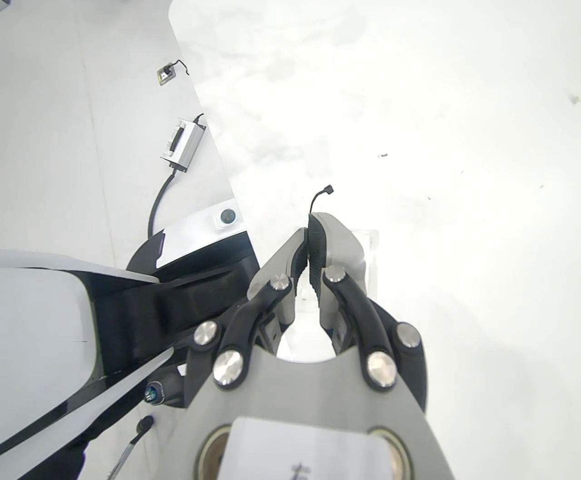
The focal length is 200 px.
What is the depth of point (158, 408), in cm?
96.7
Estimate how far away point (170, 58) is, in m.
1.309
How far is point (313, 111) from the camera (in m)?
0.291
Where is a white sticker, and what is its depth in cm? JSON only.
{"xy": [261, 449], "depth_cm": 4.3}
